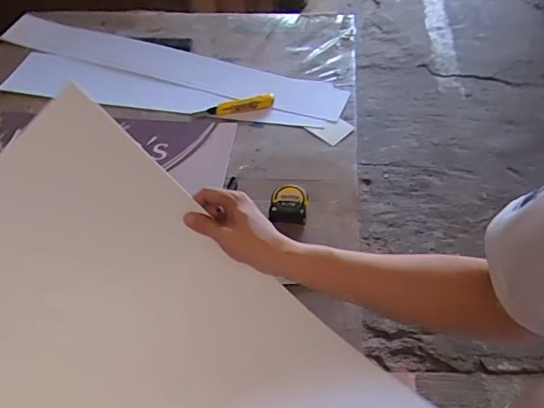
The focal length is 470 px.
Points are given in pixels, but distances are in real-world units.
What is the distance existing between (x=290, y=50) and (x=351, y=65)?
16.4 cm

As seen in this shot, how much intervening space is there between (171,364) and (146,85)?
769mm

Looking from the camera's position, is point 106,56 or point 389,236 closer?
point 106,56

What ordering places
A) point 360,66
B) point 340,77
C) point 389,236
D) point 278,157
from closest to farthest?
point 278,157 < point 340,77 < point 389,236 < point 360,66

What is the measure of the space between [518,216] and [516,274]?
52 mm

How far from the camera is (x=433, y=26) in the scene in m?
2.526

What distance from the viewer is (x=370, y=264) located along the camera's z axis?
0.513 m

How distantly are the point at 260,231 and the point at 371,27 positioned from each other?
7.599 ft

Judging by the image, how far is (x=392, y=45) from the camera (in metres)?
2.428

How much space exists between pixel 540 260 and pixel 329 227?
19.59 inches

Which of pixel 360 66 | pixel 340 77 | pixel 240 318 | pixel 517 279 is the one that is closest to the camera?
pixel 517 279

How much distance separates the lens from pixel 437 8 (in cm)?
261.5

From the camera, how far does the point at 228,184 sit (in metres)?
0.926

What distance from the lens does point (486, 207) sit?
1.746 metres

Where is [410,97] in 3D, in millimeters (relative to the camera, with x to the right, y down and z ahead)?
(643, -494, 2171)

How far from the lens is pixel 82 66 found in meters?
1.184

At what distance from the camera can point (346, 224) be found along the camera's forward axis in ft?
2.839

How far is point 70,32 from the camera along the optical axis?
1.266 metres

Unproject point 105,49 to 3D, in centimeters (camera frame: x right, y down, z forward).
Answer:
(-41.8, -38.9, 120.3)

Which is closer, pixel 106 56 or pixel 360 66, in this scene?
pixel 106 56

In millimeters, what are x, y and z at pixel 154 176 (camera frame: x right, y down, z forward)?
(-138, -33, 562)

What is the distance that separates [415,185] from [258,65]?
3.226 feet

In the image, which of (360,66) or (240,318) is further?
(360,66)
